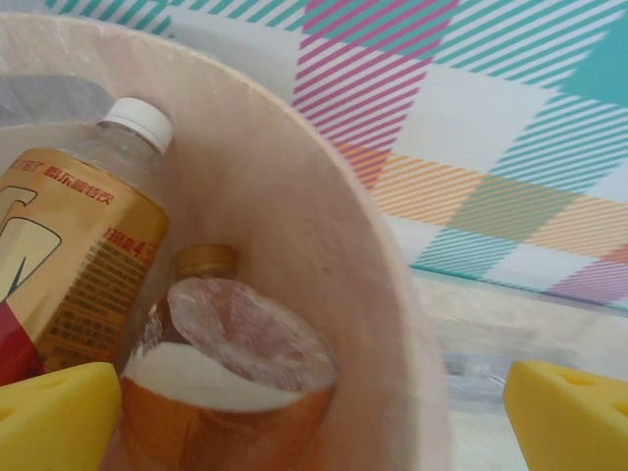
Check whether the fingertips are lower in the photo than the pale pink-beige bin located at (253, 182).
yes

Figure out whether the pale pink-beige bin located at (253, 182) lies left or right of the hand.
left

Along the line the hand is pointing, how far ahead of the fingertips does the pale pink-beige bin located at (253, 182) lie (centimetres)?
10.8

